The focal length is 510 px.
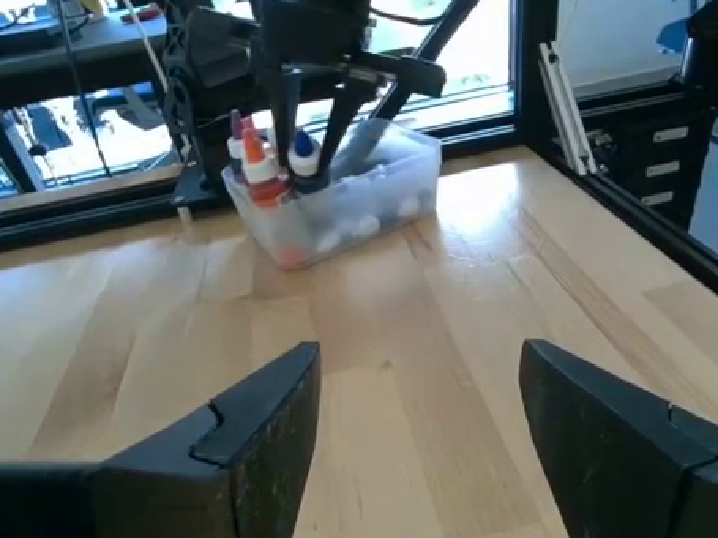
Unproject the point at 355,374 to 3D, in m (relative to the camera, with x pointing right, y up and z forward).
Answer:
(-0.002, -0.070, 0.338)

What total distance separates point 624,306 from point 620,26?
11.096ft

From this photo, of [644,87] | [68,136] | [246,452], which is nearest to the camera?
[246,452]

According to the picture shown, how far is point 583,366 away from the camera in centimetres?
9.0

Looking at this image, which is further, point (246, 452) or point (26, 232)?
point (26, 232)

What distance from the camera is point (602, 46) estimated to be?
10.206 ft

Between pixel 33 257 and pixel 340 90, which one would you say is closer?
pixel 340 90

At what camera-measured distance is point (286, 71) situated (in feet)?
1.196

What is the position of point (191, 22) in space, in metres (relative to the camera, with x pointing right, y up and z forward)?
(-0.149, 0.219, 0.464)

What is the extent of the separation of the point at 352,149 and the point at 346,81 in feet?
0.495

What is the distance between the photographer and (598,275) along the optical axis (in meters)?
0.385

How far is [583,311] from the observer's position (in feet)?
1.164

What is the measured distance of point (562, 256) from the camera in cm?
41.2

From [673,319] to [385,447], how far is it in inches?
8.39

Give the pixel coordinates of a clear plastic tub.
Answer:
(340, 212)

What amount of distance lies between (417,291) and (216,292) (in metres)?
0.172

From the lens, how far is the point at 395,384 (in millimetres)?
327

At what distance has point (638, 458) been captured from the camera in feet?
0.225
